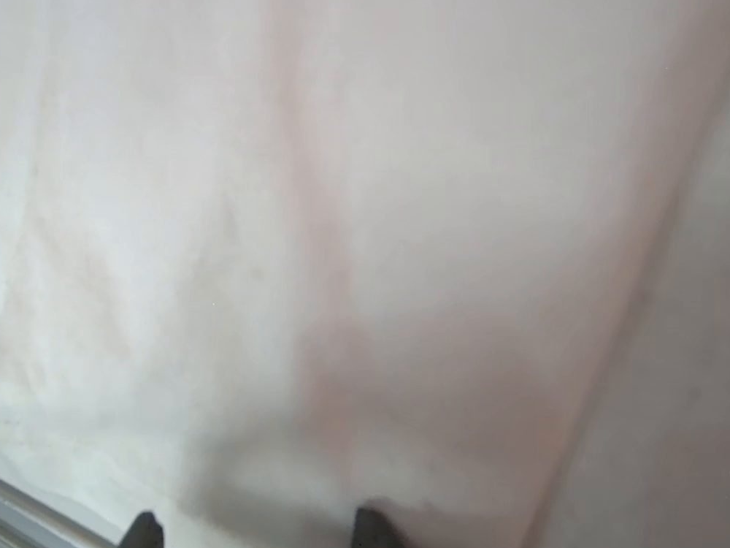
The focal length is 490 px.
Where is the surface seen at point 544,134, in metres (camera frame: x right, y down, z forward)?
(0.023, -0.018, 0.073)

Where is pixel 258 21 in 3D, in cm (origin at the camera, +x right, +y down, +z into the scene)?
(-1.7, -3.7, 7.4)

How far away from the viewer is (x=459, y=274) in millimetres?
81

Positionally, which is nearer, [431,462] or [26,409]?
[431,462]

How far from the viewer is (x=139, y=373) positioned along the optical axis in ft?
0.323

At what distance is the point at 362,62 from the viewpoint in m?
0.074

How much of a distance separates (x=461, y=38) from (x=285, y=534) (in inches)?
3.62

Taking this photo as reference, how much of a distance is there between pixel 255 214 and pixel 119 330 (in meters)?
0.041

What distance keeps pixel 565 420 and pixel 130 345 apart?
0.080m

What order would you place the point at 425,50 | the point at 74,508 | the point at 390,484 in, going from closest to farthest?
1. the point at 425,50
2. the point at 390,484
3. the point at 74,508

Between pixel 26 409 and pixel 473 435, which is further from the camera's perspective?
pixel 26 409

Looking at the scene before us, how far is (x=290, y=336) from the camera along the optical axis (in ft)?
0.291

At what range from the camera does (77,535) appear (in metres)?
0.132

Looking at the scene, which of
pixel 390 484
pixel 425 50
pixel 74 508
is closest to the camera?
pixel 425 50

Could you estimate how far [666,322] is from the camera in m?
0.078

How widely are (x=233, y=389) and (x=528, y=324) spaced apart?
0.054 m

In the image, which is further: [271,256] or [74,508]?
[74,508]

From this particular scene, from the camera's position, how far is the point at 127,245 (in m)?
0.089

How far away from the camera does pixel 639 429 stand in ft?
0.271

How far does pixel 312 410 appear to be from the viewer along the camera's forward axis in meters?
0.093

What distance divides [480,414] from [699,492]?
0.029m

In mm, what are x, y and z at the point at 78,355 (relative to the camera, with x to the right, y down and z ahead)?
(-65, 18, 100)

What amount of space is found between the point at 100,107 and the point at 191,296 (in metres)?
0.038
